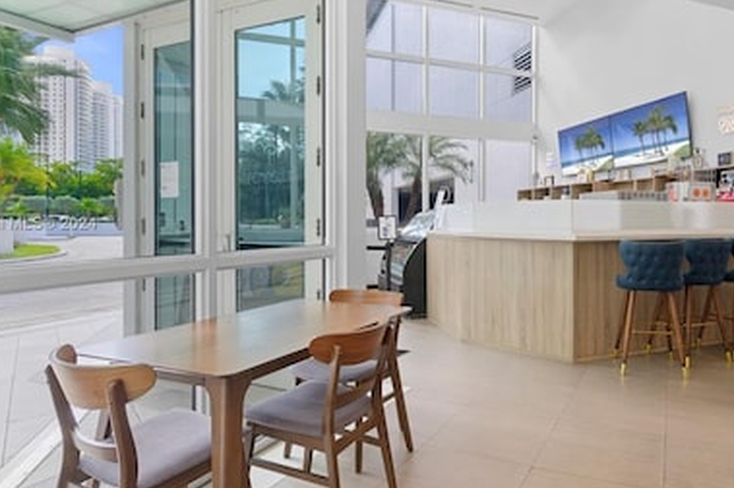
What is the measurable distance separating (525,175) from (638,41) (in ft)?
11.6

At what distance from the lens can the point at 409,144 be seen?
408 inches

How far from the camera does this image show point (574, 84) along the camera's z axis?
892cm

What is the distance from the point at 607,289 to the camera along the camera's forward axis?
4.54m

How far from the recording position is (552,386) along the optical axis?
3837 mm

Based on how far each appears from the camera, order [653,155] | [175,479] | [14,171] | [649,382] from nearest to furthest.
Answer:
[175,479]
[14,171]
[649,382]
[653,155]

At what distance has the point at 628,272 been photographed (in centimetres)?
406

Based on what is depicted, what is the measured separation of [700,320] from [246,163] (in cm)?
438

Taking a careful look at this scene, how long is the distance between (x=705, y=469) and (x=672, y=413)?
31.0 inches

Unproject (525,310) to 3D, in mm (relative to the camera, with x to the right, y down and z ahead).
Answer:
(1485, 618, 4786)

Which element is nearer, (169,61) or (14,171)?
(14,171)

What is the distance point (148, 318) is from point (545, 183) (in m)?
7.67

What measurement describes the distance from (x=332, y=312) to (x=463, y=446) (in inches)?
41.6

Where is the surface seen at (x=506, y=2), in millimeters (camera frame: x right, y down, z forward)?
(2491, -4282, 9046)

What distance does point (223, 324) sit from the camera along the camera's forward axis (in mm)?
2581

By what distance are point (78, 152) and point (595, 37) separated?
8.13 meters

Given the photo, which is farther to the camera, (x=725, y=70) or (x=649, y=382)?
(x=725, y=70)

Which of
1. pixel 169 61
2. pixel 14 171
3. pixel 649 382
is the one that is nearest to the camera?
pixel 14 171

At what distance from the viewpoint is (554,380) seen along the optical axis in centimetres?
397

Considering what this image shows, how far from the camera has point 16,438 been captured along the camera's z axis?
8.89 ft

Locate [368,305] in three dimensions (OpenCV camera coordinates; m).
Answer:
(0.04, 0.34, 3.05)

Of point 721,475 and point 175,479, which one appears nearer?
point 175,479

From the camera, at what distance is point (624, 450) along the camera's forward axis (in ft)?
8.94
